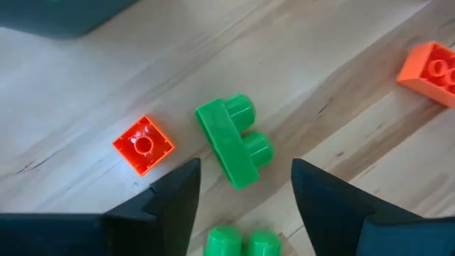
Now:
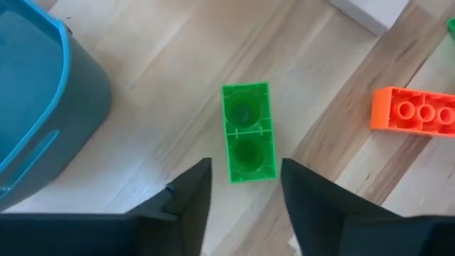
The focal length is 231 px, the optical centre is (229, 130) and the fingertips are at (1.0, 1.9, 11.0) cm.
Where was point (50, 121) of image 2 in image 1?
out of view
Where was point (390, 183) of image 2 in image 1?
[397, 138]
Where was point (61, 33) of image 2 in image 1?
out of view
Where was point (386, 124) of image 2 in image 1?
[418, 75]
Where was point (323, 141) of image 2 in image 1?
[351, 80]
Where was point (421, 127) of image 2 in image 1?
[447, 87]
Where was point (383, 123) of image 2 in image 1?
[415, 74]
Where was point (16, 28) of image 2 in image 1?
out of view
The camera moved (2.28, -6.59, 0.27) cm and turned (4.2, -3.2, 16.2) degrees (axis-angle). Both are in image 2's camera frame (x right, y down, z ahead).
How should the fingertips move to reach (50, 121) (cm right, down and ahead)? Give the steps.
In image 1: out of view, so can't triangulate
Depth ≈ 10.7 cm
Right of the camera = (x - centre x) · depth / focal length = (50 - 229) · 10.7 / 231 = -8.3 cm
Down from the camera = (y - centre y) · depth / focal length = (121 - 130) · 10.7 / 231 = -0.4 cm
Offset = (right, down, depth) - fingertips = (-8.3, -0.4, 10.7) - (1.0, 1.9, 11.0) = (-9.3, -2.3, -0.3) cm
Would the fingertips close on that exact spot? no
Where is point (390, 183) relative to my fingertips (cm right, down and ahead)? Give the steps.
In image 1: (397, 138)
Lens distortion: small
With the camera's turn undone = (397, 138) rotated by (-4.2, 3.2, -16.2) degrees = (415, 104)
Parallax in y = 104 - 183 = -79 px
Pixels from centre = 104 - 130 = -26 px
Depth = (focal length · move down - pixels from centre · move ahead) / parallax = (231 · (-6.59) - (-26) · 0.27) / (-79) = (-1522.29 - (-7.02)) / (-79) = -1515.27 / (-79) = 19.2 cm
Right of the camera ≈ 13.6 cm
Down from the camera ≈ 4.4 cm
Offset = (right, down, depth) - fingertips = (13.6, 4.4, 19.2) - (1.0, 1.9, 11.0) = (12.6, 2.5, 8.2) cm
Would the fingertips close on that exact spot? no
